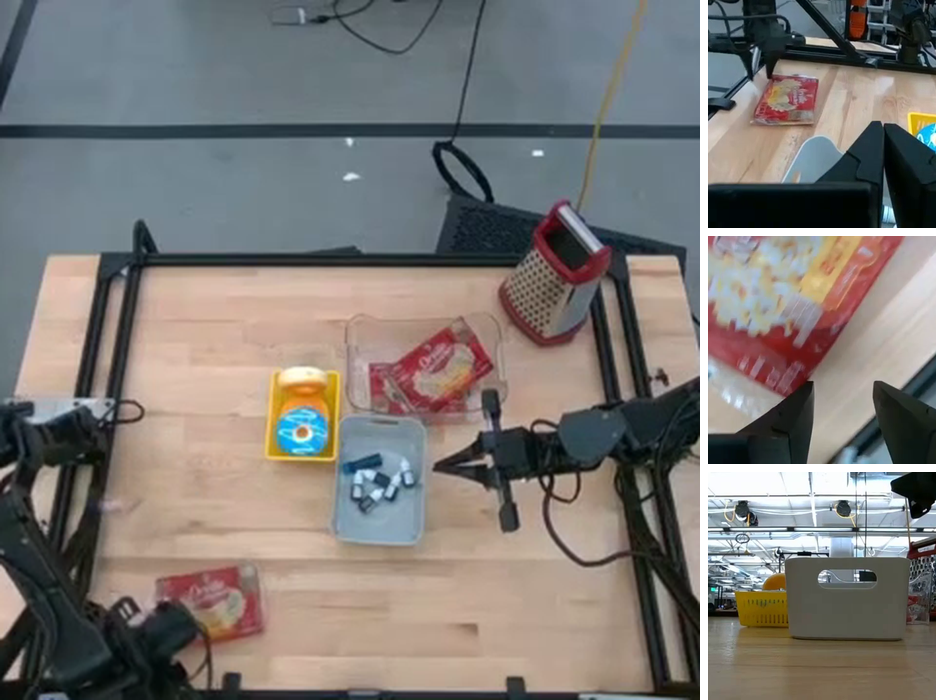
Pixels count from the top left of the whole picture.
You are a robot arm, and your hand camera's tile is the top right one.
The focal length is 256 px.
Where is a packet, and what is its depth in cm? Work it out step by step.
Location: (786, 98)
Opposite edges: (760, 98), (815, 101)
Size in the image = √((815 − 760)² + (101 − 98)²) = 55 px
Physical size ≈ 10.1 cm
Distance = focal length × physical size / size in the image = 256 × 10.1 / 55 = 47.0 cm
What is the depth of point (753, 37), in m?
0.46
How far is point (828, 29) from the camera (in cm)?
60.7
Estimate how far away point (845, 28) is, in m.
2.62
